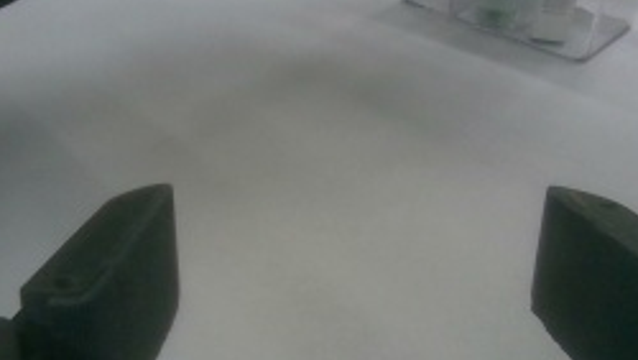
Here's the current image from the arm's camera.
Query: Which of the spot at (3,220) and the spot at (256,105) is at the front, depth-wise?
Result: spot at (3,220)
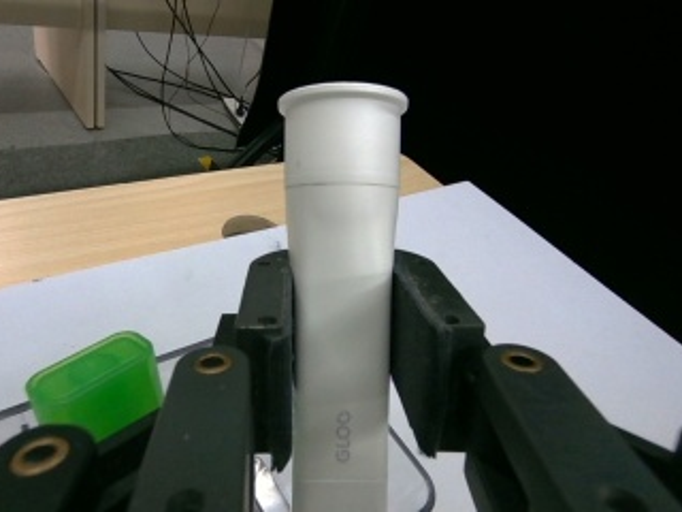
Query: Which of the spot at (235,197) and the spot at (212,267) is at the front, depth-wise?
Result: spot at (212,267)
